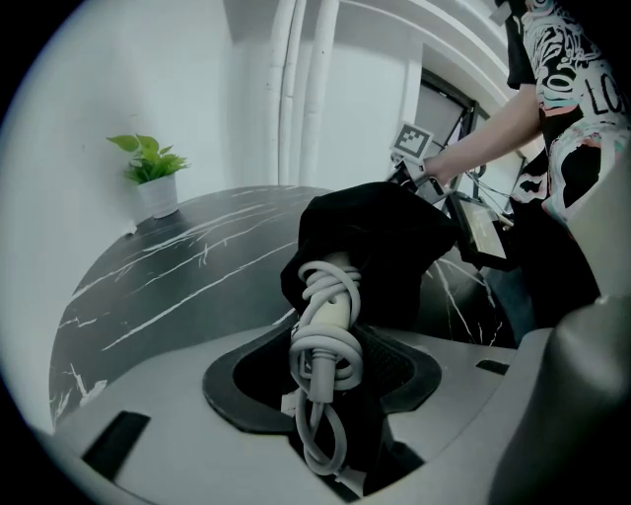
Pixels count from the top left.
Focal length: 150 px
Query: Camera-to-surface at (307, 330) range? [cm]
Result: Approx. 7.8 cm
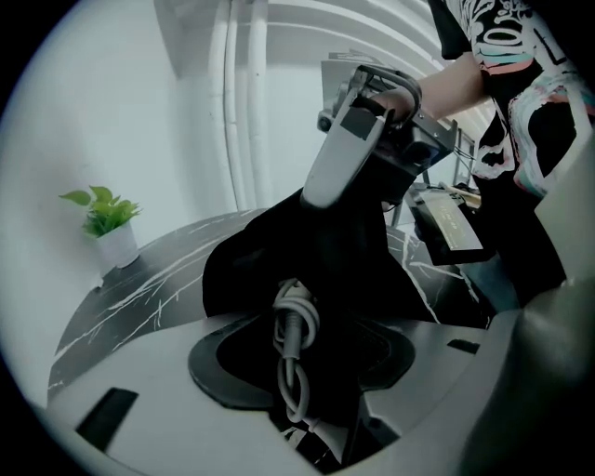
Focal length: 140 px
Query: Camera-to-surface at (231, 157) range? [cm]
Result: Approx. 56.9 cm
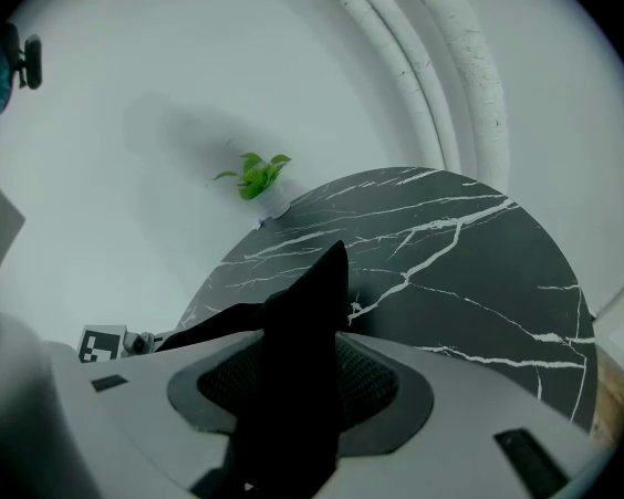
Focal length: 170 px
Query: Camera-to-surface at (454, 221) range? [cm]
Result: Approx. 16.5 cm
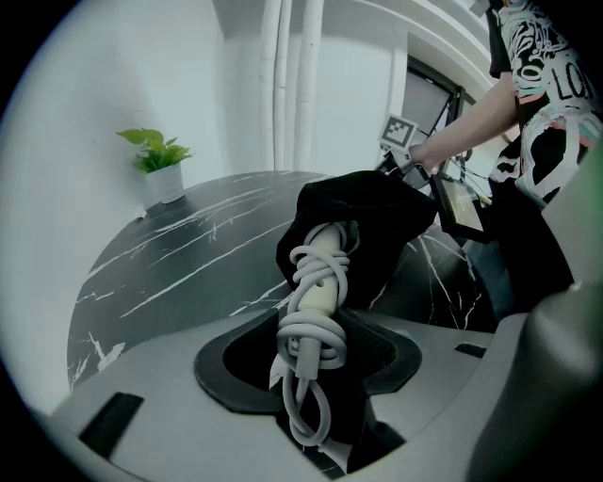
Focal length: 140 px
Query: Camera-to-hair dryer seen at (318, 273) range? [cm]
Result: Approx. 9.7 cm
